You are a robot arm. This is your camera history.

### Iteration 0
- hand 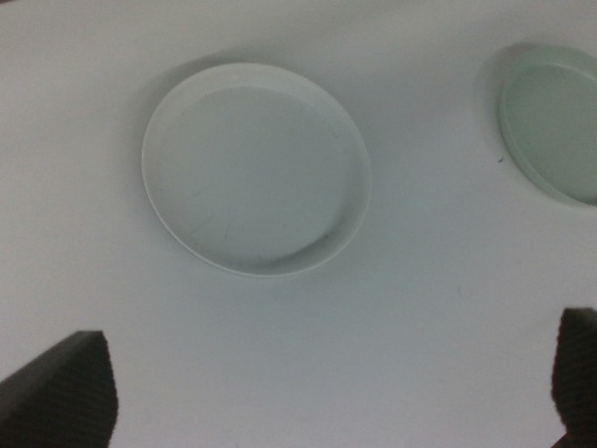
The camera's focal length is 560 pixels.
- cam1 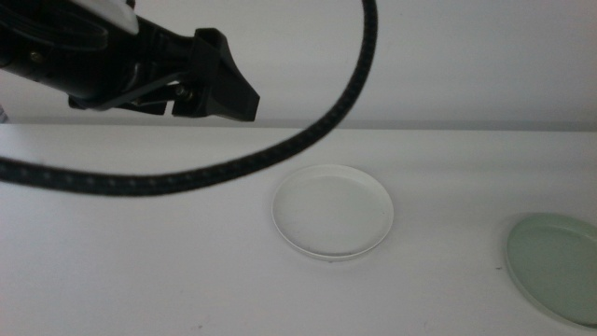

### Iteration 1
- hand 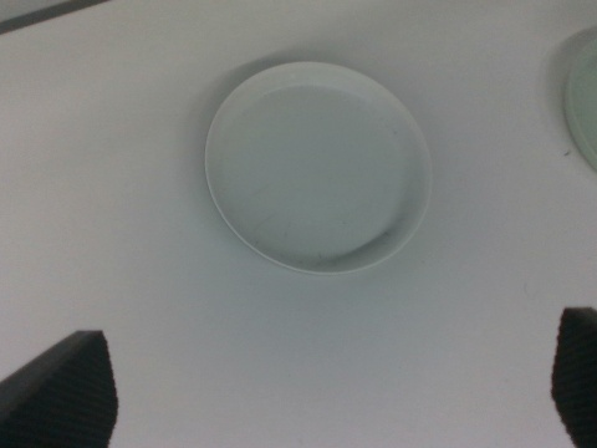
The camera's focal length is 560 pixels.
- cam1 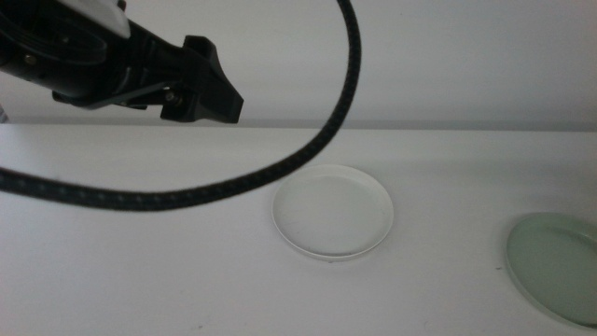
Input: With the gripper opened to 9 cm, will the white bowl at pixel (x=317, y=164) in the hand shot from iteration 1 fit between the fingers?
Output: No.
